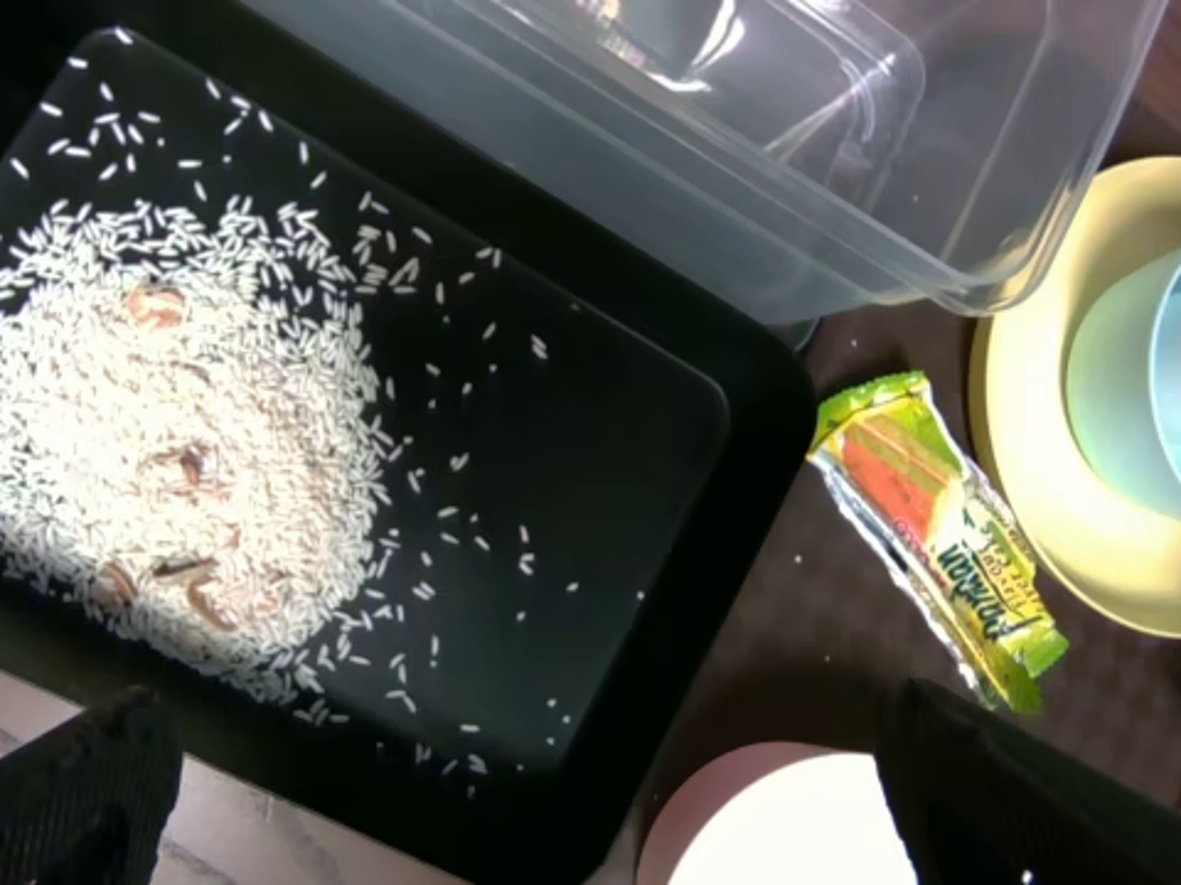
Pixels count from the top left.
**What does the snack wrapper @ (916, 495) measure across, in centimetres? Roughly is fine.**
I'd estimate 5 cm.

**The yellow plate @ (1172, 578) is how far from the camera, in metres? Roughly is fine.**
It's roughly 0.32 m from the lens.

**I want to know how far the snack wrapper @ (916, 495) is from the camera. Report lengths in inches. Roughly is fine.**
12 in, roughly.

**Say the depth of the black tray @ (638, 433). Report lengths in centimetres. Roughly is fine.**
The camera is 28 cm from the black tray @ (638, 433).

